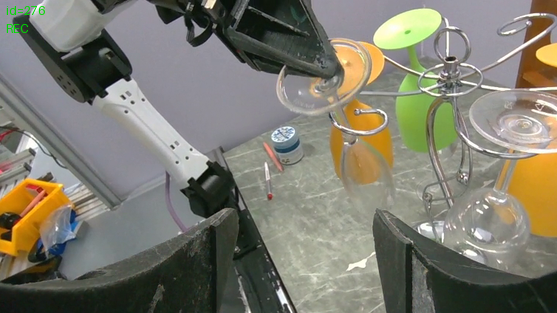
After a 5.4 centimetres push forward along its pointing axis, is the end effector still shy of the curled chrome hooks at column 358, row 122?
Yes
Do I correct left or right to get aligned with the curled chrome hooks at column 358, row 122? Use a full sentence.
The curled chrome hooks at column 358, row 122 is positioned to the gripper's right.
